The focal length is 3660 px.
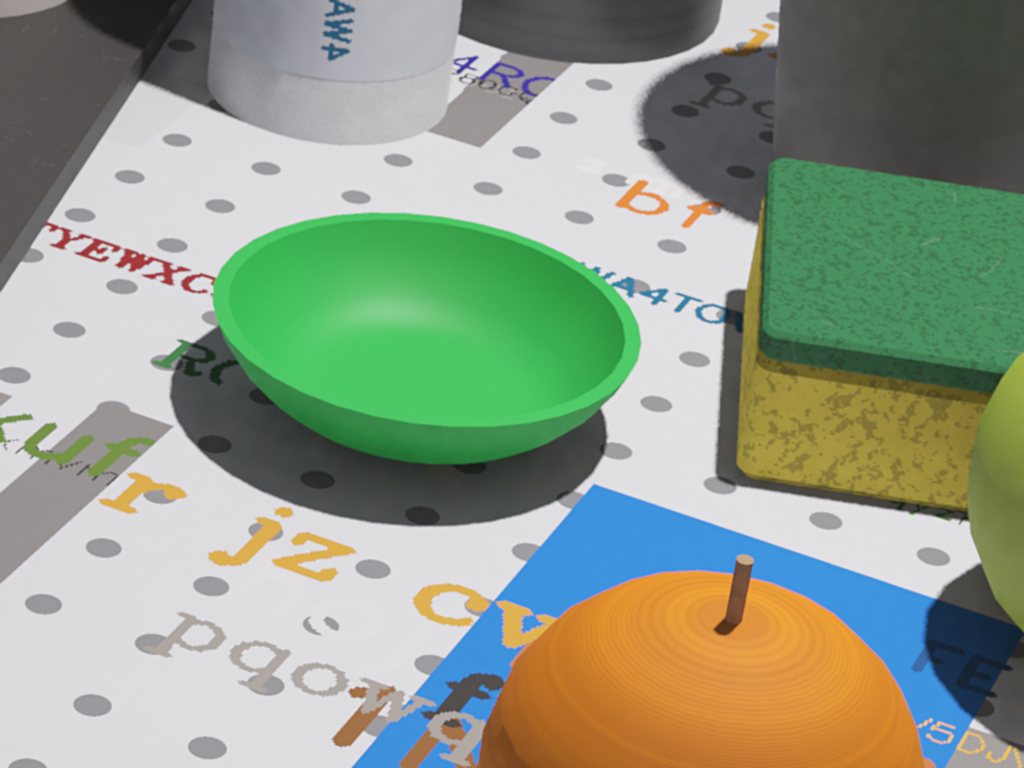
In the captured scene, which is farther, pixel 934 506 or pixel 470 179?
pixel 470 179

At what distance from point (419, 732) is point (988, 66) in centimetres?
21.2

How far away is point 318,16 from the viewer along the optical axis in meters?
0.75

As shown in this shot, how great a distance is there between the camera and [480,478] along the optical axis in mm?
661

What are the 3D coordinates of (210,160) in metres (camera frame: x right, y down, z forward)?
(-0.062, -0.046, 0.755)

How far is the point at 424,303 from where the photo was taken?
699mm

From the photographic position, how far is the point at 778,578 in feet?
2.12

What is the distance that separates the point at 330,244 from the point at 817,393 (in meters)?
0.10

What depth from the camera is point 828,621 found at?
20.83 inches

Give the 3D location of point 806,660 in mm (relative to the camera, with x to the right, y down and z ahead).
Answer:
(41, 39, 516)

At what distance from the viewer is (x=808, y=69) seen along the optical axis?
0.75m

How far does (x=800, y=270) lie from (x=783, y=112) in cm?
9.3

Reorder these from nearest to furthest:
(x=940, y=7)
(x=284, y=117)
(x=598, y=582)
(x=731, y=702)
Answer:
(x=731, y=702)
(x=598, y=582)
(x=940, y=7)
(x=284, y=117)

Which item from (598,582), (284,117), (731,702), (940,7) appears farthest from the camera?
(284,117)

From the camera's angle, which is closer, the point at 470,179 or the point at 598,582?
the point at 598,582

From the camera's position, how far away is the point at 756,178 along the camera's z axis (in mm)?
782

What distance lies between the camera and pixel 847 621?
0.64 meters

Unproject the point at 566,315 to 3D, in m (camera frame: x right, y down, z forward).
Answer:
(0.010, -0.013, 0.690)

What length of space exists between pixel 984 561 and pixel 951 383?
5.0 cm

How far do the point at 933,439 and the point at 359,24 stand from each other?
165 mm

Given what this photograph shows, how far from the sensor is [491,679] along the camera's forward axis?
60.6 centimetres

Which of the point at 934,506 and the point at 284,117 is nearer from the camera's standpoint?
the point at 934,506

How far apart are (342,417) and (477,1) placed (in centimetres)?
20.3
